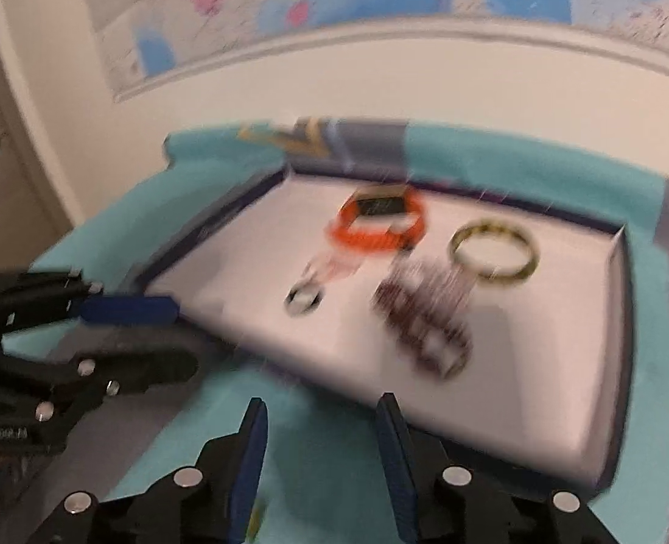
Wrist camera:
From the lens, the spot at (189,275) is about 0.273 metres away.
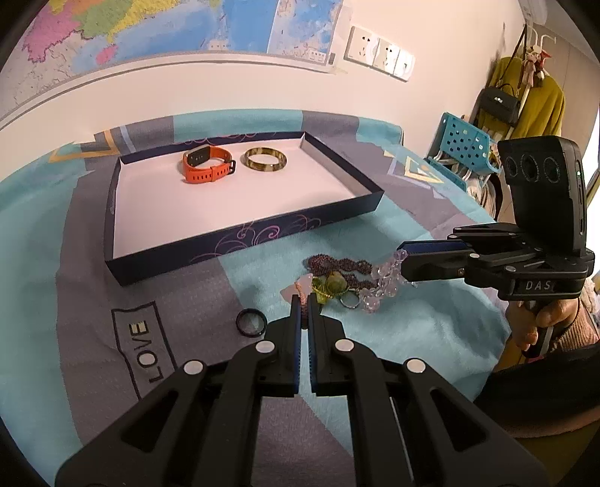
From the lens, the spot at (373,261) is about 0.226 metres away.
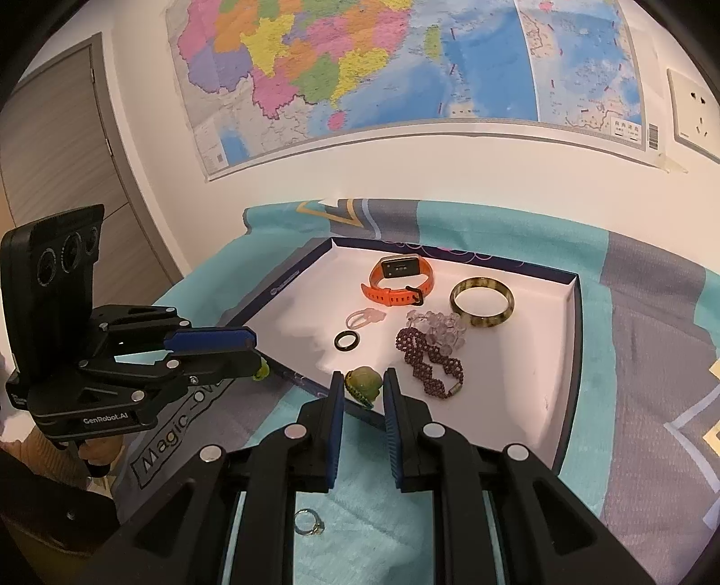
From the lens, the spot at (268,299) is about 0.295 metres away.
